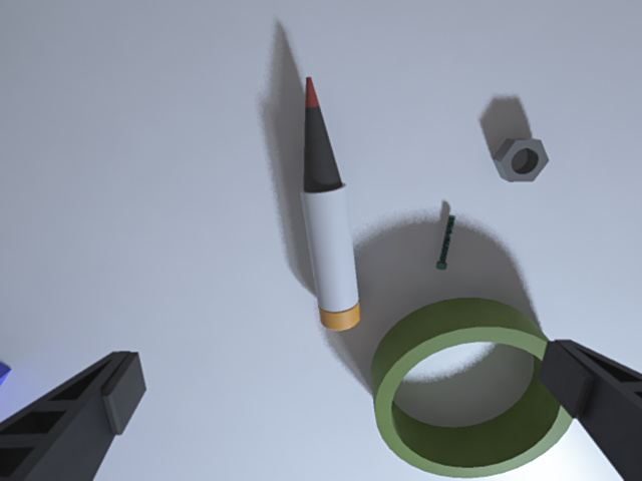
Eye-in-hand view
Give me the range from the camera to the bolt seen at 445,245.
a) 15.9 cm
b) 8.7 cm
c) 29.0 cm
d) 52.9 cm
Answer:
a
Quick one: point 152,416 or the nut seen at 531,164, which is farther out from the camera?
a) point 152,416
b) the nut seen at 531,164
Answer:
a
